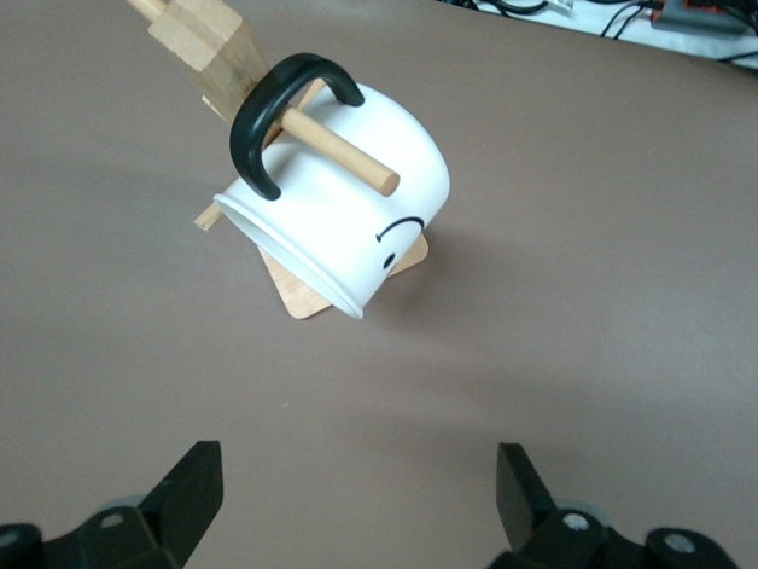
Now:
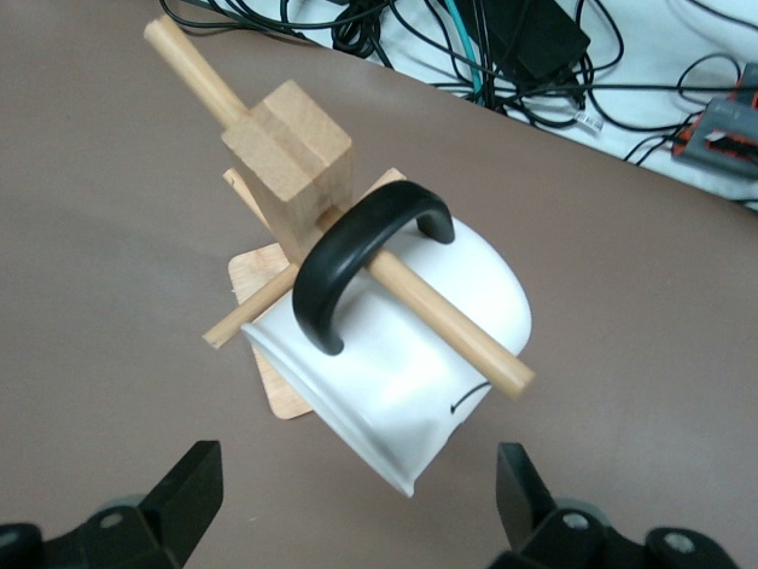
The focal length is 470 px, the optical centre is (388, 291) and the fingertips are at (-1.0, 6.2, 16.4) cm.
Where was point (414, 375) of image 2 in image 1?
[340, 209]
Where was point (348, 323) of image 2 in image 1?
[284, 176]
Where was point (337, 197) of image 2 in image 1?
[253, 73]
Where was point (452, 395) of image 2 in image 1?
[376, 226]
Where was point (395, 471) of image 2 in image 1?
[345, 295]
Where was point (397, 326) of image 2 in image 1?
[322, 173]
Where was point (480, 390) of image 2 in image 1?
[407, 225]
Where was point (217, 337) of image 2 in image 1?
[205, 220]
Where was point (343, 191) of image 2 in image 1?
[257, 67]
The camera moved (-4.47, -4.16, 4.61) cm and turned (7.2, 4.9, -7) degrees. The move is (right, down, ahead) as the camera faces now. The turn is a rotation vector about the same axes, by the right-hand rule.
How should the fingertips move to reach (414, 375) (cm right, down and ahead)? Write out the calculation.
In image 1: (340, 209)
Lens distortion: small
Without the rotation = (340, 209) rotated by (-7.2, -4.9, 7) degrees = (307, 261)
Shift in y = 261 - 375 = -114 px
Pixels from centre = 261 - 291 = -30 px
Depth = (focal length * move down - pixels from centre * move ahead) / shift = (470 * (-4.16) - (-30) * 4.61) / (-114) = (-1955.2 - (-138.3)) / (-114) = -1816.9 / (-114) = 15.9 cm
Right of the camera = (x - centre x) * depth / focal length = (414 - 388) * 15.9 / 470 = 0.9 cm
Down from the camera = (y - centre y) * depth / focal length = (375 - 291) * 15.9 / 470 = 2.8 cm
Offset = (right, down, depth) - fingertips = (0.9, 2.8, 15.9) - (-1.0, 6.2, 16.4) = (1.9, -3.4, -0.5) cm
Between the fingers? no
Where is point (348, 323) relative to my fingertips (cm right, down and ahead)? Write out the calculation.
In image 1: (284, 176)
Lens distortion: small
Without the rotation = (284, 176) rotated by (-7.2, -4.9, 7) degrees = (255, 221)
Shift in y = 221 - 323 = -102 px
Pixels from centre = 221 - 291 = -70 px
Depth = (focal length * move down - pixels from centre * move ahead) / shift = (470 * (-4.16) - (-70) * 4.61) / (-102) = (-1955.2 - (-322.7)) / (-102) = -1632.5 / (-102) = 16.0 cm
Right of the camera = (x - centre x) * depth / focal length = (348 - 388) * 16.0 / 470 = -1.4 cm
Down from the camera = (y - centre y) * depth / focal length = (323 - 291) * 16.0 / 470 = 1.1 cm
Offset = (right, down, depth) - fingertips = (-1.4, 1.1, 16.0) - (-1.0, 6.2, 16.4) = (-0.4, -5.1, -0.4) cm
Between the fingers? no
